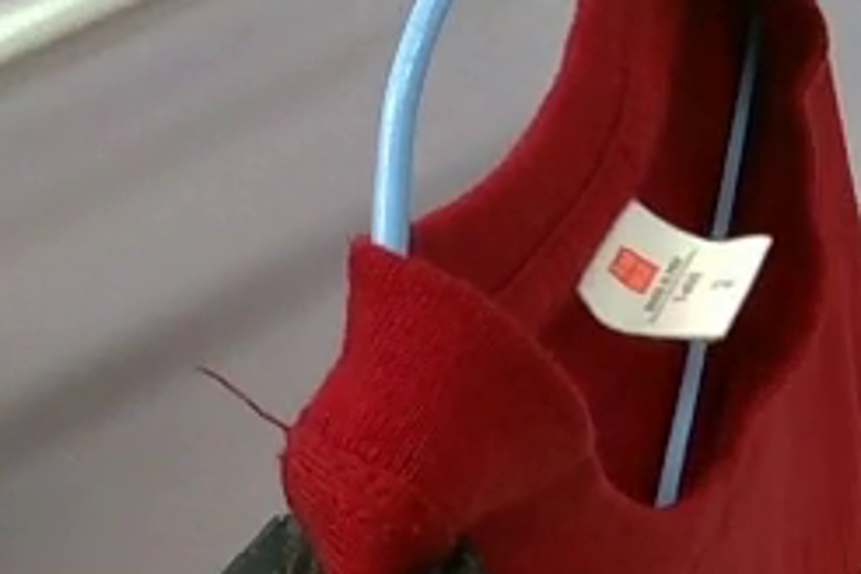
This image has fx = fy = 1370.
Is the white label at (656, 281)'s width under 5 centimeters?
Yes.
